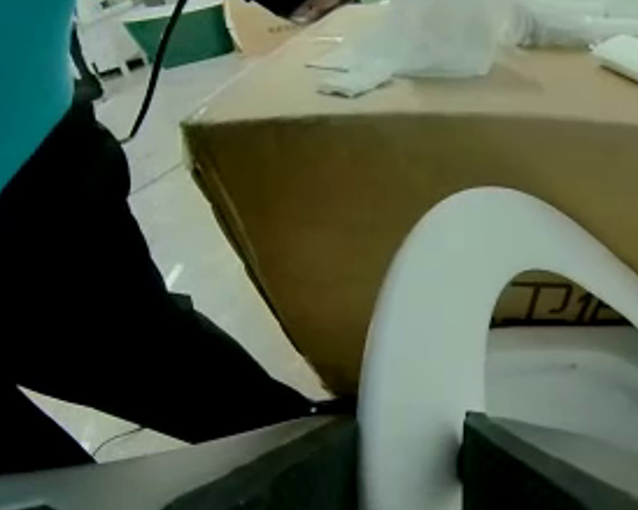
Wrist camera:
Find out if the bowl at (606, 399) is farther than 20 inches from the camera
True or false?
false
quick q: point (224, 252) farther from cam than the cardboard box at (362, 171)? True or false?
true
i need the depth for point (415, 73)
12.2 inches
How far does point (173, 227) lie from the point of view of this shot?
54.2 inches
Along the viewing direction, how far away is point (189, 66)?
131.3 inches
